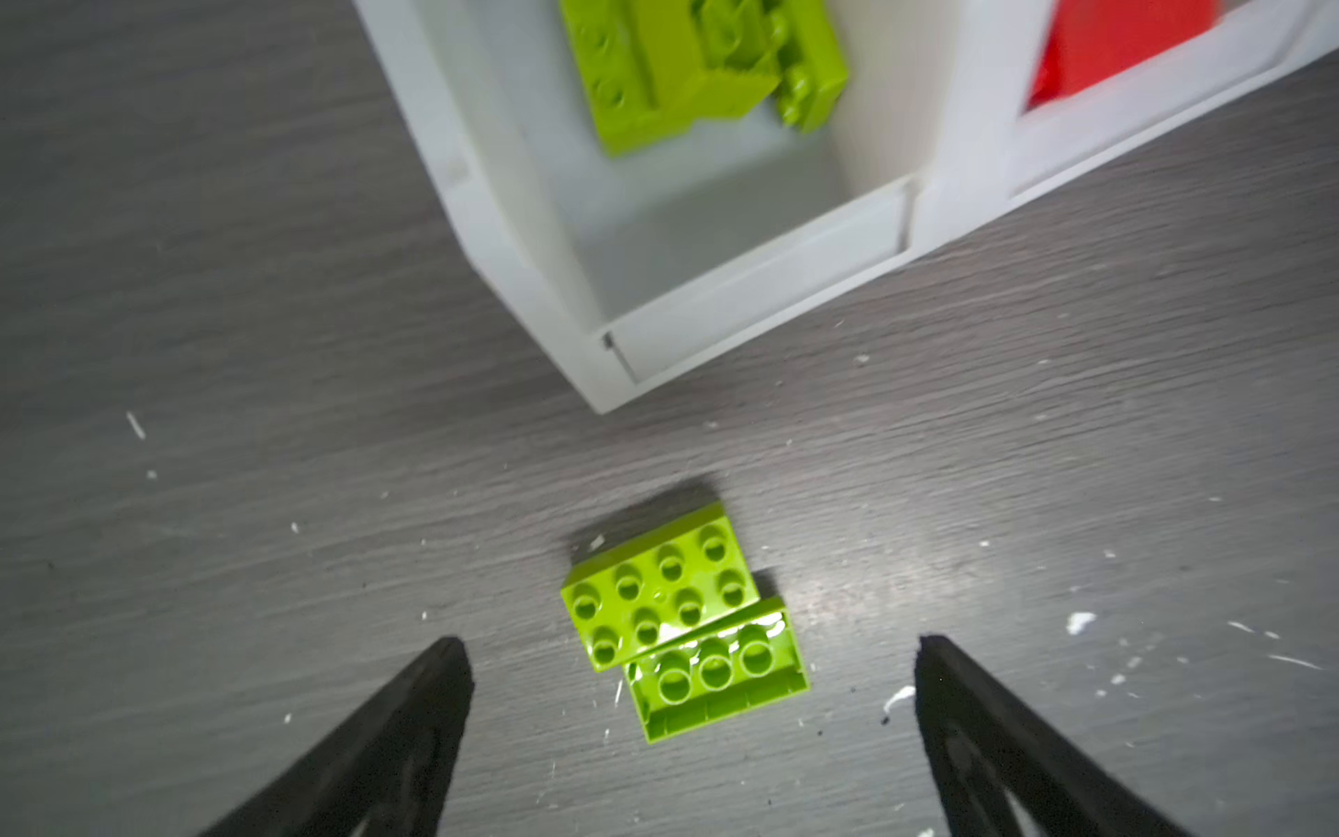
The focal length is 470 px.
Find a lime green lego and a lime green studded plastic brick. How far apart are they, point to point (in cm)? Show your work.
Lime green lego: pixel (816, 74), depth ≈ 13.7 cm
Lime green studded plastic brick: pixel (667, 582), depth ≈ 16.0 cm
Difference across the image ≈ 15.4 cm
Depth difference = 16.0 - 13.7 = 2.3 cm
Straight-line distance = sqrt(difference across the image^2 + depth difference^2) = sqrt(15.4^2 + 2.3^2) = 15.6 cm
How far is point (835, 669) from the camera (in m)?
0.19
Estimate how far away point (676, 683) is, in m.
0.18
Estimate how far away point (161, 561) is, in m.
0.18
